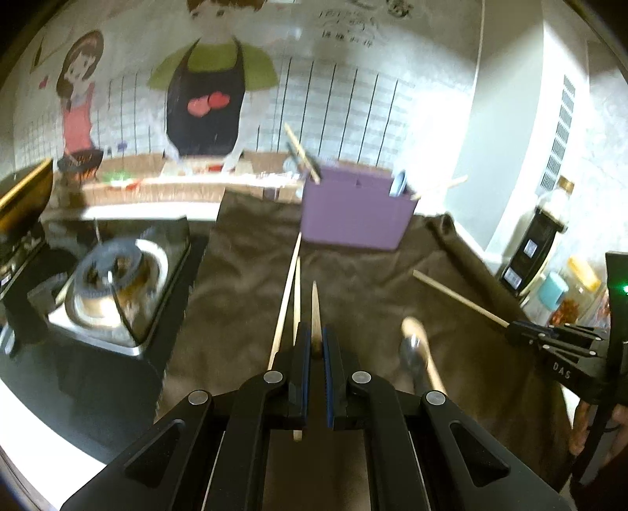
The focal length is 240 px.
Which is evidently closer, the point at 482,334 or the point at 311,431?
the point at 311,431

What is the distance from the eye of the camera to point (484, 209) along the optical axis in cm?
37.2

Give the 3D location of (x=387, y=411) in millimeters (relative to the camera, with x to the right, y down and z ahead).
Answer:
(22, 43, 60)

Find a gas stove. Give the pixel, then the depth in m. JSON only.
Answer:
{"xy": [113, 283], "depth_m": 0.218}

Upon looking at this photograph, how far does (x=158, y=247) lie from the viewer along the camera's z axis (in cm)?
31.6

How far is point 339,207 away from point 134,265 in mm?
302

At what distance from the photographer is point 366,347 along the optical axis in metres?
0.249

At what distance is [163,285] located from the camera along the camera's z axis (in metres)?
0.259

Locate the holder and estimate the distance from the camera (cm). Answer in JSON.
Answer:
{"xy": [353, 212], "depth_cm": 36.4}

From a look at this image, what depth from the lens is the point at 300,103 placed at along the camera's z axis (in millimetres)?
373

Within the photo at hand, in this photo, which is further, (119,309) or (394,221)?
(394,221)

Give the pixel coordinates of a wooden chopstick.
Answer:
[316, 311]

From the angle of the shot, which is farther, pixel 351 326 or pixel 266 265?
pixel 266 265

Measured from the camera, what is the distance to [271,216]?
16.79 inches

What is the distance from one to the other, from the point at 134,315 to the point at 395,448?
287 mm

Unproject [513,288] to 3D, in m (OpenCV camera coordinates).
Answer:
(0.355, 0.041, 0.323)

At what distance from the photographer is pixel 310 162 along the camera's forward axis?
35.8cm

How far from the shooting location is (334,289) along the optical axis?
1.027 ft

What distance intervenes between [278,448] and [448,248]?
42.2 centimetres

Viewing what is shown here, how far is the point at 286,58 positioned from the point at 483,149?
1.362 feet
